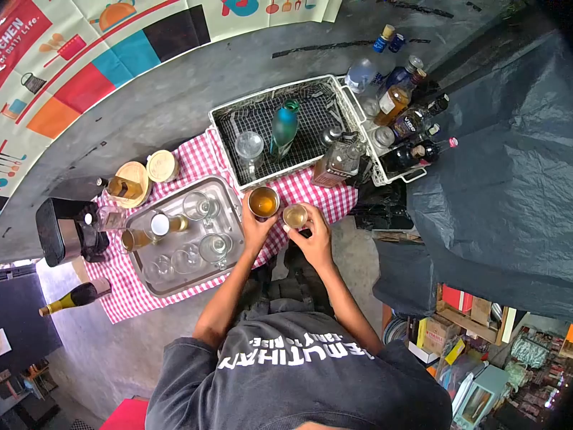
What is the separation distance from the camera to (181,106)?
49.7 centimetres

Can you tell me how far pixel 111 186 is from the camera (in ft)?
1.499

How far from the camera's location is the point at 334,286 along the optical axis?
0.432m

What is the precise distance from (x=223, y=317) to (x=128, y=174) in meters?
0.552

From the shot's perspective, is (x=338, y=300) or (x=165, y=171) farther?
(x=165, y=171)

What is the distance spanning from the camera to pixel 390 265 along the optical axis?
131.9 cm

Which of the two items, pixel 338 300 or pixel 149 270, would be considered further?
pixel 149 270

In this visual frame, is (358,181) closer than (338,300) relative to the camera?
No

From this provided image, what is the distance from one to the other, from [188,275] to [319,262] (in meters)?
0.443

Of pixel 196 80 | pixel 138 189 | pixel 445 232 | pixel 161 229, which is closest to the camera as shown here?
pixel 196 80

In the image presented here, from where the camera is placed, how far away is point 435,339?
84.8cm

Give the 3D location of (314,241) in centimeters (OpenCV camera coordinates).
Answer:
(5.6, 5.3, 43.3)

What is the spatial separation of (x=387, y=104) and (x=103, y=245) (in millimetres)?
1094

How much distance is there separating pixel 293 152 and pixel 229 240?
336mm

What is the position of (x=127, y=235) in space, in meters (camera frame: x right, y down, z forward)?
(-0.424, 0.055, 0.478)

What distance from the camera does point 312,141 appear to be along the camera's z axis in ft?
2.172

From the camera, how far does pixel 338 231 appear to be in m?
1.448

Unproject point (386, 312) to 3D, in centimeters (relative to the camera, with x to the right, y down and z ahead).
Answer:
(75.3, 72.0, 141.4)

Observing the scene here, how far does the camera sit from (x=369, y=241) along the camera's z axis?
4.883 feet

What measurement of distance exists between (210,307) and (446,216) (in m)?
0.850

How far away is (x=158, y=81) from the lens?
349 millimetres

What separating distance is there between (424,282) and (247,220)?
99.6 centimetres

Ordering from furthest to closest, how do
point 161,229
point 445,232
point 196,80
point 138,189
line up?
point 445,232, point 138,189, point 161,229, point 196,80
